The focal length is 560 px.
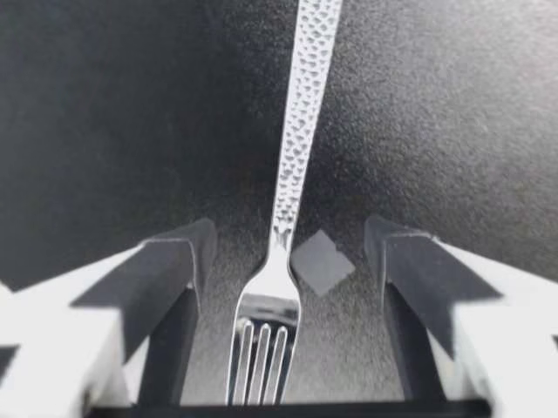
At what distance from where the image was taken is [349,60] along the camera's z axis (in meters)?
0.195

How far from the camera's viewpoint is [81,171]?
0.208 m

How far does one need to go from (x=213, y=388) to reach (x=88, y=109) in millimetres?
121

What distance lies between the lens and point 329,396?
0.744 feet

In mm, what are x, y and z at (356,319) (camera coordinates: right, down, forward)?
(23, 45, 219)

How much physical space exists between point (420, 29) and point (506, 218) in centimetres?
7.6

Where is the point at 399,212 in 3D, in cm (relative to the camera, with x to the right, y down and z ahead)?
(3.8, 0.3, 20.8)

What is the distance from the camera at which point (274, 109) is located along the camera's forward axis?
19.9 cm

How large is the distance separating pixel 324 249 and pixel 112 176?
8.4cm

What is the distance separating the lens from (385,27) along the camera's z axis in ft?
0.631

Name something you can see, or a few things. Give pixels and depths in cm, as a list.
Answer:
- small grey tape square (322, 262): 21.3 cm
- hammered metal fork (296, 157): 20.1 cm

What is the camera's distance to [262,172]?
0.205 m

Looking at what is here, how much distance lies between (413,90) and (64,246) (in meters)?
0.144

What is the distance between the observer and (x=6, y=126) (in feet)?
0.672

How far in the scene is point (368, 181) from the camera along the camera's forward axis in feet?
0.673
